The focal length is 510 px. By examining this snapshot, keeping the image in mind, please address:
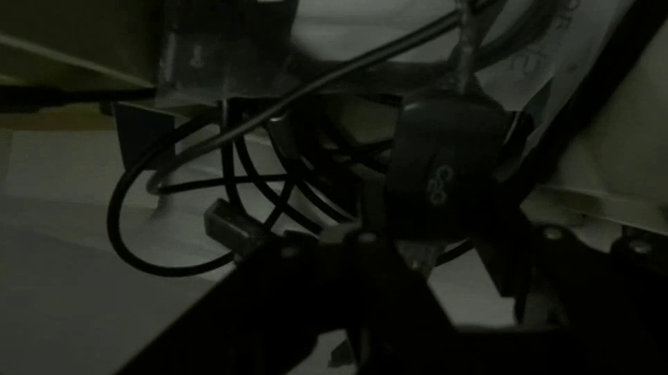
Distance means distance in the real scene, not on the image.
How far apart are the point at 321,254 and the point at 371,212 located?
2.4 centimetres

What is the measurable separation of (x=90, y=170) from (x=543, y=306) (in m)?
0.35

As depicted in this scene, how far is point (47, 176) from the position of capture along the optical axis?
38.6 centimetres

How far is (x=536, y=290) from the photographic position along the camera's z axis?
108 mm

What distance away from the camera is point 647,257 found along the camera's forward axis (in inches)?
4.42

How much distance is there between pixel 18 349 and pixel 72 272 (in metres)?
0.08

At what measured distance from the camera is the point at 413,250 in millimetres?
164

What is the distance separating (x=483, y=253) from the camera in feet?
0.52

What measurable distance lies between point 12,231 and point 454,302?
1.111 ft

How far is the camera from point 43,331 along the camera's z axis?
1.348 ft

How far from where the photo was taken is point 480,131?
15.0 cm

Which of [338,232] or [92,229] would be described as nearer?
[338,232]

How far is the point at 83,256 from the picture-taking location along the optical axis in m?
0.40

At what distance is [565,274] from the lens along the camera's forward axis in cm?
10.0

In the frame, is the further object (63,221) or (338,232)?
(63,221)

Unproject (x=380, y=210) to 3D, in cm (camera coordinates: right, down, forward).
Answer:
(1.3, 0.6, 14.3)

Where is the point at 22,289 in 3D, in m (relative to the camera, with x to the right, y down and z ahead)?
(-0.246, 0.081, 0.408)

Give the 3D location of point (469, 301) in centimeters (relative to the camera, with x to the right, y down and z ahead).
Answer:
(9.1, 7.7, 33.7)

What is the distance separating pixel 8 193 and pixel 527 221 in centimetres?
39.6

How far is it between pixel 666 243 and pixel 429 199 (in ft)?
0.21
